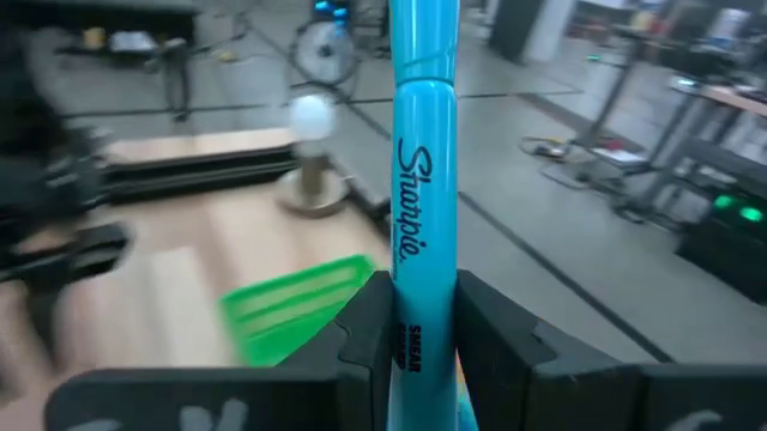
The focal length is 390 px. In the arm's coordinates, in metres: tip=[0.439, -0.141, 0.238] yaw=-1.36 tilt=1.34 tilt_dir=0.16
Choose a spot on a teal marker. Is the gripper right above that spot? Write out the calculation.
Teal marker: pixel (422, 180)
Going straight down, the gripper lands at: (423, 284)
Offset right in the image ≈ -0.008 m
Offset up in the image ≈ 0.000 m
Image right, in the arm's axes = (cos(yaw), sin(yaw)) = (cos(-1.36), sin(-1.36)) = (0.209, -0.978)
Image up, in the arm's axes = (-sin(yaw), cos(yaw)) = (0.978, 0.209)
Move = offset right × image right + offset up × image up = -0.008 × (0.209, -0.978) + 0.000 × (0.978, 0.209) = (-0.002, 0.008) m
New position = tip + move = (0.439, -0.141) + (-0.002, 0.008) = (0.437, -0.133) m
Distance to move = √((-0.002)² + 0.008²) = 0.008 m
Lined up (within 0.02 m)? 0.008 < 0.02, so yes
